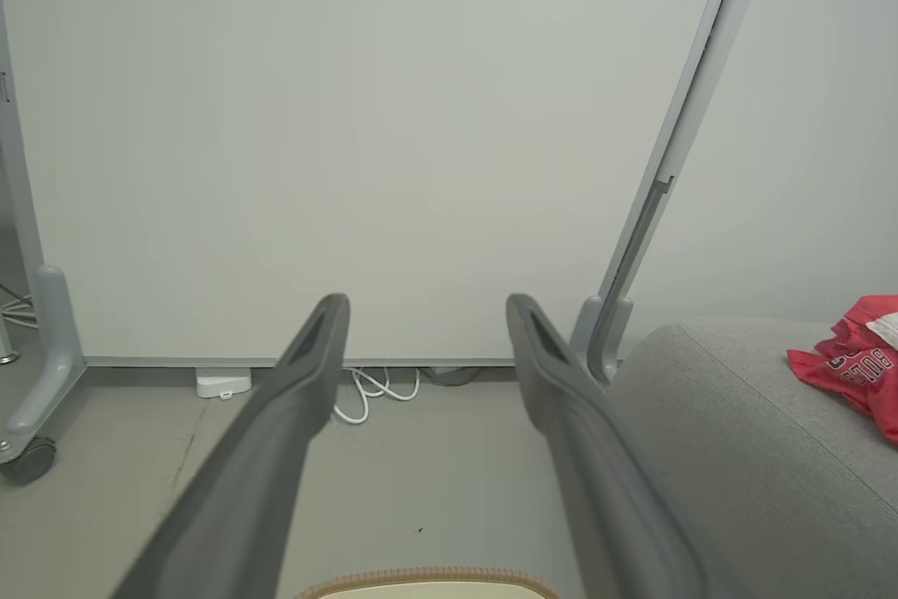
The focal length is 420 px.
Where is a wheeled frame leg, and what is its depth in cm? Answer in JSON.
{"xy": [24, 451], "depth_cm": 53.5}
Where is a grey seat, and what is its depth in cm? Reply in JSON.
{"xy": [836, 520], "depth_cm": 35.0}
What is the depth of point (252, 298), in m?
0.697
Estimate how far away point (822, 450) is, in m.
0.387
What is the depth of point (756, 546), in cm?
40.6
